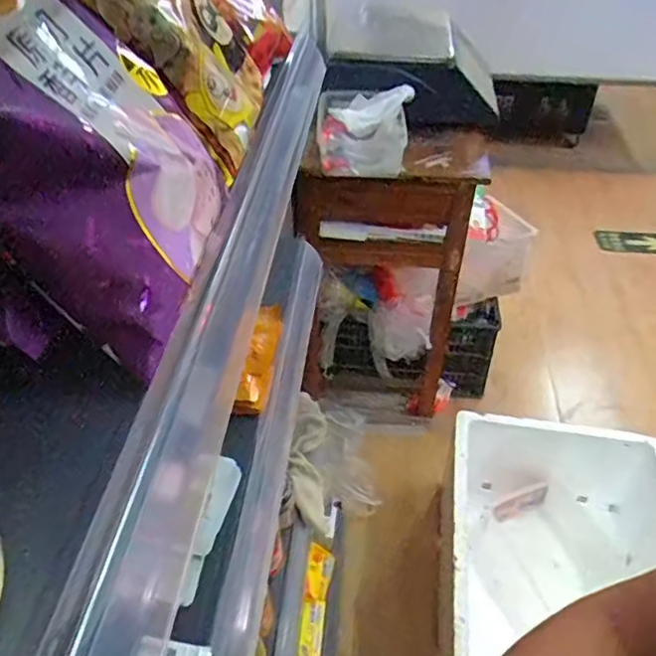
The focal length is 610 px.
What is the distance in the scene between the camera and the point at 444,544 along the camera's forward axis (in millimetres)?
1520

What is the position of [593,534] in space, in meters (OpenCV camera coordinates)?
(0.635, 0.493, 1.450)

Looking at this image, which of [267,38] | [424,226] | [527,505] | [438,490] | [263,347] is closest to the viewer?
[267,38]

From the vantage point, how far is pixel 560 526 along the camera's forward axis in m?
1.455

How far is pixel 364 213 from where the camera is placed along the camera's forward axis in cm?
130.0

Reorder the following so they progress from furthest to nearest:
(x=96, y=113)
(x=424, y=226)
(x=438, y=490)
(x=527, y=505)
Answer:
1. (x=438, y=490)
2. (x=527, y=505)
3. (x=424, y=226)
4. (x=96, y=113)

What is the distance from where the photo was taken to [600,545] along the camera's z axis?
1.450m

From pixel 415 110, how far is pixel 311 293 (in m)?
0.639

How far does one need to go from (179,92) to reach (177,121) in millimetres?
73

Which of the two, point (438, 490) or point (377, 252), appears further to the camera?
point (438, 490)

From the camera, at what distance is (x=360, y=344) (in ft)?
5.343

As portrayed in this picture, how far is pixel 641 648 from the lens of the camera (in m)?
0.293

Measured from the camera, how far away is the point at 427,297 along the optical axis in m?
1.507

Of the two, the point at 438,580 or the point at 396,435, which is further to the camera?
the point at 396,435

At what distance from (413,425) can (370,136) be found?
905 millimetres

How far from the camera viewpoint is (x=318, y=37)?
137.4cm

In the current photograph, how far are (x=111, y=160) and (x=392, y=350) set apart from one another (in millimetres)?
1370

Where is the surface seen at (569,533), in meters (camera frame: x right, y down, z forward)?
(0.578, 0.492, 1.454)

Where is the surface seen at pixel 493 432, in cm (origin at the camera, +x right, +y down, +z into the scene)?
(38.2, 24.2, 140.1)

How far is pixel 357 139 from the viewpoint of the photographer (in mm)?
1180

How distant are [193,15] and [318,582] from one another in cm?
102.1

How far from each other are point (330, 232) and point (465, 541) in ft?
2.557

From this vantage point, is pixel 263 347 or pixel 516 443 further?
pixel 516 443
